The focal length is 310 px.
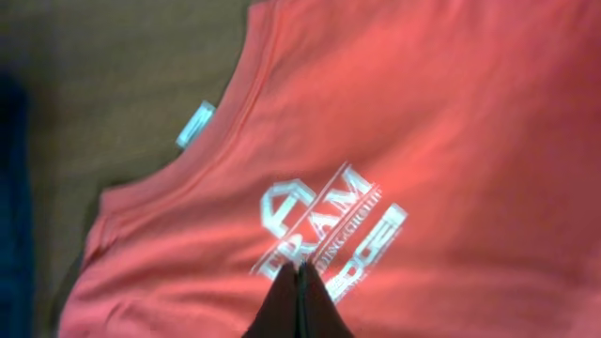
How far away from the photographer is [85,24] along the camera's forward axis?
0.724 ft

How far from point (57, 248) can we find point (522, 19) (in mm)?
390

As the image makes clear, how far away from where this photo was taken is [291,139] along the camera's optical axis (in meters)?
0.227

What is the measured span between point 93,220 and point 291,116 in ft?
0.545

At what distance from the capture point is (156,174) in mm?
225

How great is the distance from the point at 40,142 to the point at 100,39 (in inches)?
3.44

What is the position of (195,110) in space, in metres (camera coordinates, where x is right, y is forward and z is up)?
(-0.077, 0.225, 0.044)

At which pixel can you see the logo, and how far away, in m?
(329, 225), 0.227 m

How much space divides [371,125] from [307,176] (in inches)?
2.39

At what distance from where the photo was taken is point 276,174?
0.227 meters

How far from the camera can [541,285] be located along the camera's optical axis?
0.235 metres

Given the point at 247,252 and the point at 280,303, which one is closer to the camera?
the point at 280,303

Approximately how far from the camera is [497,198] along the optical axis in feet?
0.760

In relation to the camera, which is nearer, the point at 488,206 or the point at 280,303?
the point at 280,303

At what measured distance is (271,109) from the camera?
0.226 metres

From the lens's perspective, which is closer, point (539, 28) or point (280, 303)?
point (280, 303)

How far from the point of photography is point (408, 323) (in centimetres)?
23.4

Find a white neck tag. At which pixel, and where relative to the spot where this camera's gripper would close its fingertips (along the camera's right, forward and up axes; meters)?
(195, 124), offset (-0.076, 0.129, 0.067)

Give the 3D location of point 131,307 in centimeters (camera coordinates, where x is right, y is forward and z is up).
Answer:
(-12.7, 22.7, -10.4)
